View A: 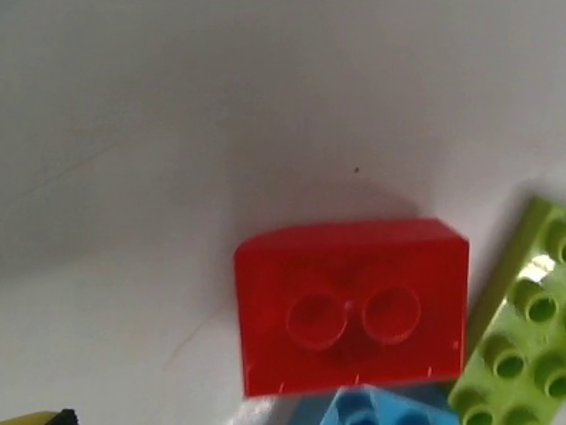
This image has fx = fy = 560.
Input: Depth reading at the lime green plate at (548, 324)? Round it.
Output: Maybe 0.13 metres.
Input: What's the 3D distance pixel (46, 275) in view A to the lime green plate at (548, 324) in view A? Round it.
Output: It comes to 0.12 metres.
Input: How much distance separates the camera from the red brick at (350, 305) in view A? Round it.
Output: It's roughly 0.11 metres from the lens.
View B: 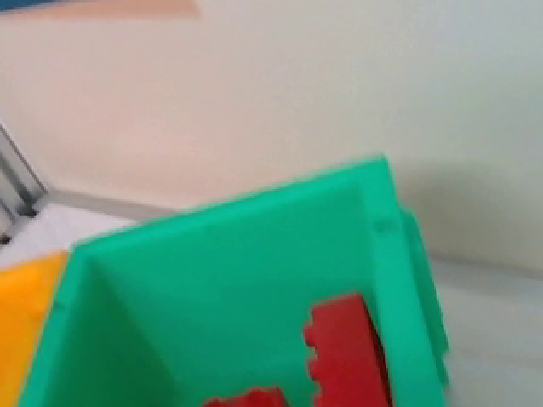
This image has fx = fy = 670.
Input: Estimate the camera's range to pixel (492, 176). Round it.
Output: Somewhere near 0.27 metres.
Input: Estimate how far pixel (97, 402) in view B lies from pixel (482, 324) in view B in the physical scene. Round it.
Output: It comes to 0.14 metres.
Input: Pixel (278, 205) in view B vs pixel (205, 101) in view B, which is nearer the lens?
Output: Pixel (278, 205) in view B, I think.
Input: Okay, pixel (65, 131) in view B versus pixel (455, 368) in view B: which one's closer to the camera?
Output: The nearer one is pixel (455, 368) in view B.
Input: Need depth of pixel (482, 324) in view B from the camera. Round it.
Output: It's roughly 0.26 metres from the lens.
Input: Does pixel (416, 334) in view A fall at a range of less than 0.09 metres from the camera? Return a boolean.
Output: false
